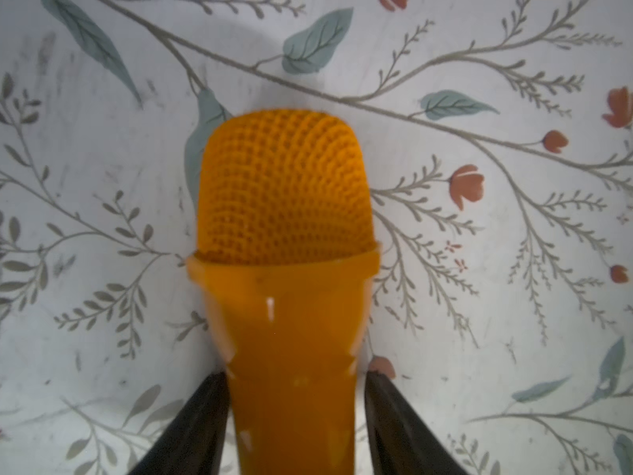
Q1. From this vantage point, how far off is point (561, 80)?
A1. approx. 4.6 inches

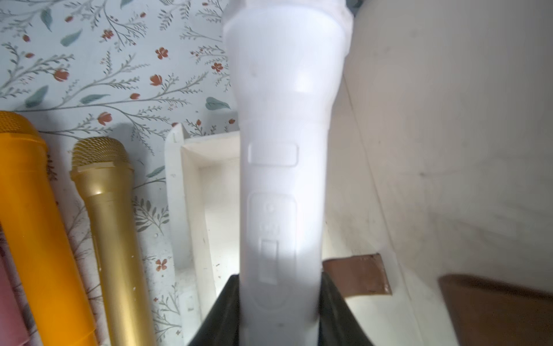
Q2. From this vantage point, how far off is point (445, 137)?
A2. approx. 2.5 inches

